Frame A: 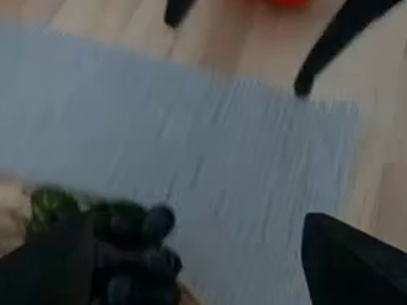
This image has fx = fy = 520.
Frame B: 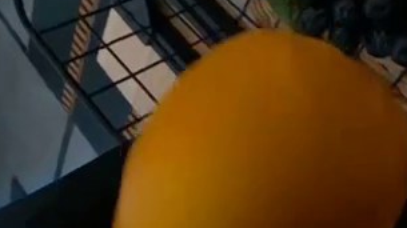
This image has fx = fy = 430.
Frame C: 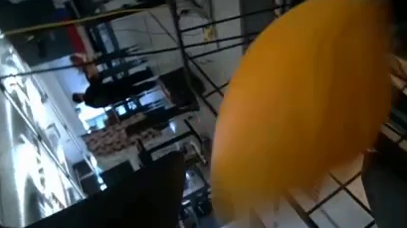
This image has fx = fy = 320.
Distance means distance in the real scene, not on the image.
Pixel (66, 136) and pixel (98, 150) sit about thirty inches from each other.
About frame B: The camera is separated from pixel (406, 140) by three inches.
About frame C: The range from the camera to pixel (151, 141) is one hundred eighty inches.
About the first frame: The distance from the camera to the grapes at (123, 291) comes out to nine inches.
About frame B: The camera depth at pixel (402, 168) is three inches.
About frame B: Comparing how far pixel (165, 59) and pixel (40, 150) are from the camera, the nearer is pixel (165, 59).
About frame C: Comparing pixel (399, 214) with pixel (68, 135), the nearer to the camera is pixel (399, 214).
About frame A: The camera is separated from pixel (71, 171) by thirteen inches.
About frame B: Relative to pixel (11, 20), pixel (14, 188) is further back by forty-five inches.
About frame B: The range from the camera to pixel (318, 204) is three inches.
